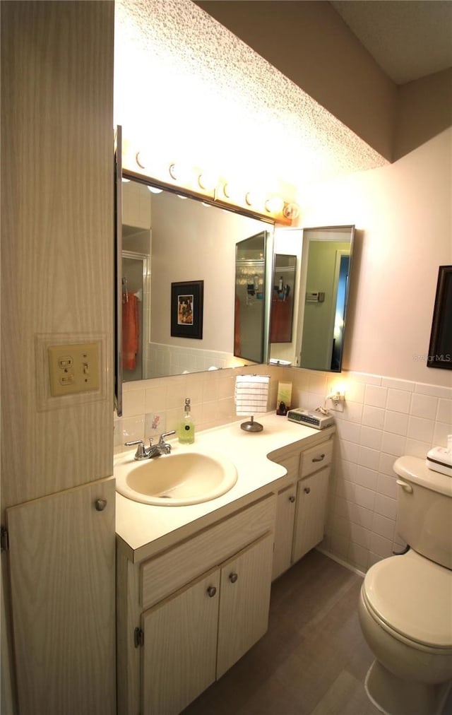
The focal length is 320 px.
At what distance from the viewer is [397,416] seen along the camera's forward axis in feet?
5.55

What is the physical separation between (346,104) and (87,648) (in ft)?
6.68

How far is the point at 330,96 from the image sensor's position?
121cm

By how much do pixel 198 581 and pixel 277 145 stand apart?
1791 mm

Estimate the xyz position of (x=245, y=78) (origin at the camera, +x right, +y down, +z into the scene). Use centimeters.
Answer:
(6, -91, 106)

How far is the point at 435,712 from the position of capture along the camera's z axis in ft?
4.04

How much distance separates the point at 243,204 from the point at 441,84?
1032mm

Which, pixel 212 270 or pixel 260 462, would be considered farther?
pixel 212 270

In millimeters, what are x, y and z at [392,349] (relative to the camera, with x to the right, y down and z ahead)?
(869, -42, 1693)

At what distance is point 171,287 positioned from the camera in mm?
1513

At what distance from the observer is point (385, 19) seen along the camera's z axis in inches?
48.4

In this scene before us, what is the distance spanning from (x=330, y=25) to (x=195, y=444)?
1.76m

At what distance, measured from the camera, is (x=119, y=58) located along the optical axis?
1.01m

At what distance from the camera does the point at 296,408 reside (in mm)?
2137

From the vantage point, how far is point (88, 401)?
82 centimetres

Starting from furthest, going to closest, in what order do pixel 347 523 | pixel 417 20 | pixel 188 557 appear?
pixel 347 523 > pixel 417 20 > pixel 188 557

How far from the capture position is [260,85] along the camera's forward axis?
1.09 metres

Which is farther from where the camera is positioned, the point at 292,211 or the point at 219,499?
the point at 292,211

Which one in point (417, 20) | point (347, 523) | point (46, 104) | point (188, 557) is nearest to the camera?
point (46, 104)

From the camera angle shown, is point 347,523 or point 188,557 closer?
point 188,557

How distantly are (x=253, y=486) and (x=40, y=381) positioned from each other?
0.80 m

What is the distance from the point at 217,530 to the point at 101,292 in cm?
83

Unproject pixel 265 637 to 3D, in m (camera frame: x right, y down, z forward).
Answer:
(0.19, 1.30, 1.50)
